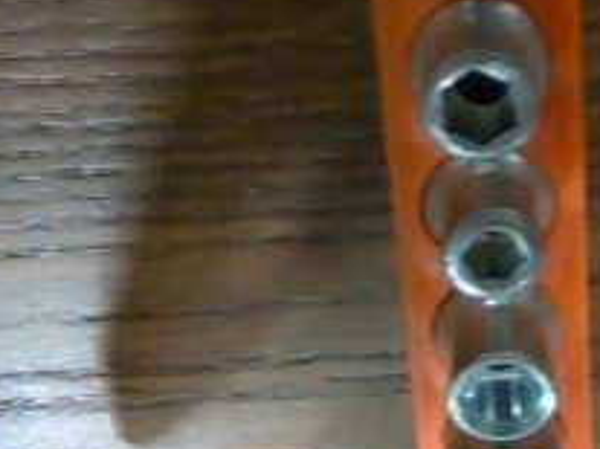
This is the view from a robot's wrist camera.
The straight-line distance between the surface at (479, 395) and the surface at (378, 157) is 25 mm.
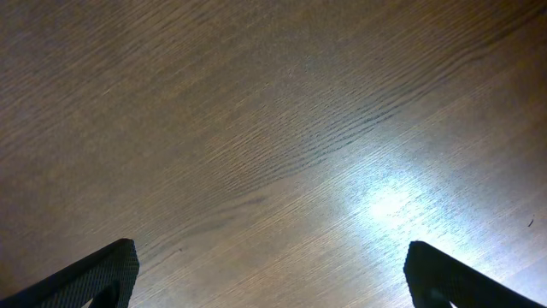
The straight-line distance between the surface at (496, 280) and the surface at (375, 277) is 173 mm.
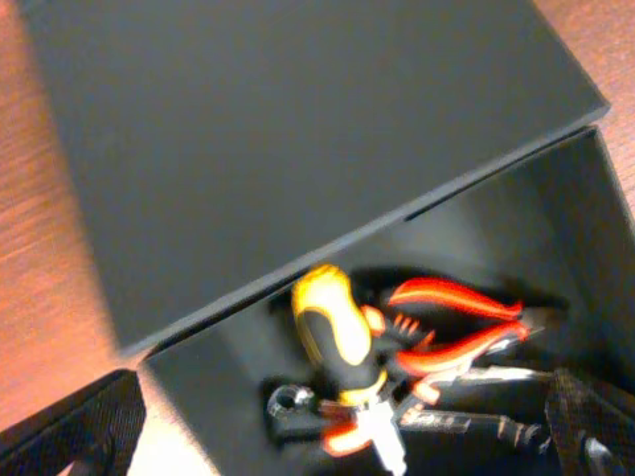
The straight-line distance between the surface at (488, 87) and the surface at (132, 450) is 153 mm.
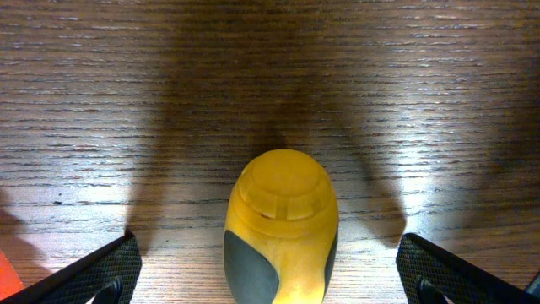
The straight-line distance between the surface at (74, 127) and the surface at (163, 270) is 60 mm.
